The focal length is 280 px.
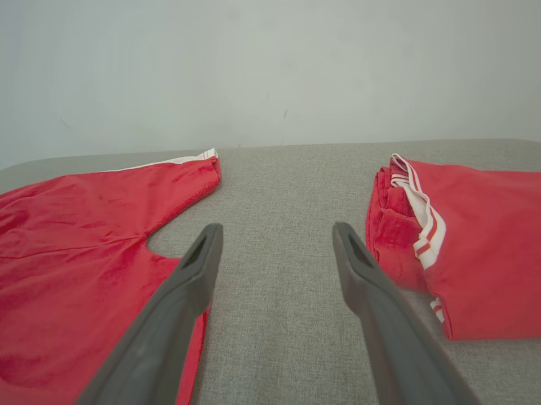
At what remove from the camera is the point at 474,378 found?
0.497 feet

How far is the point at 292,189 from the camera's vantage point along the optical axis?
0.314 meters

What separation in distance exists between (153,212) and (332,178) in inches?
8.06

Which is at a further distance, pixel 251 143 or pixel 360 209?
pixel 251 143

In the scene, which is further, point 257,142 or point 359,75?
point 257,142

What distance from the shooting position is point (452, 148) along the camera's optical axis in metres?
0.366

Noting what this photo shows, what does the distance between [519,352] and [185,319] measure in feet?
0.679

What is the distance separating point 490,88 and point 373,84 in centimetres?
20.6

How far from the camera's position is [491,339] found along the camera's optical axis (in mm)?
166

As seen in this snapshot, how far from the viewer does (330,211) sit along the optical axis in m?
0.273

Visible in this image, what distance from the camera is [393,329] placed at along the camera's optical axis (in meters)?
0.066

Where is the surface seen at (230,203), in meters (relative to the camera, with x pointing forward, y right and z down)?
(0.307, -0.044, 0.001)

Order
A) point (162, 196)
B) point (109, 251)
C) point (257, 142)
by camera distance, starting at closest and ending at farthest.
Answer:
point (109, 251) < point (162, 196) < point (257, 142)

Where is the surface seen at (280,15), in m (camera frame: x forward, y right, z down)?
(0.464, 0.017, -0.321)

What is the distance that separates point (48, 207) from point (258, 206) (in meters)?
0.239

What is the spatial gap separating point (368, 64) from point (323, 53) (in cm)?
8.4

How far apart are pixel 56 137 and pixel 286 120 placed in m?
0.603

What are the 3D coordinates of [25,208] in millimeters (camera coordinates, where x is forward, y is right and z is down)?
(315, -276, 7)

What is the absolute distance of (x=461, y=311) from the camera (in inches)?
6.31

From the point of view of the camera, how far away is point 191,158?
40.7 cm

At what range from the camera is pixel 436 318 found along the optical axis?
180 mm

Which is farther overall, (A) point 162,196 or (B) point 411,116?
(B) point 411,116

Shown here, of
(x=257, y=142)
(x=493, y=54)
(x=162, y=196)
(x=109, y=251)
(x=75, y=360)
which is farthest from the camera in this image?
(x=257, y=142)
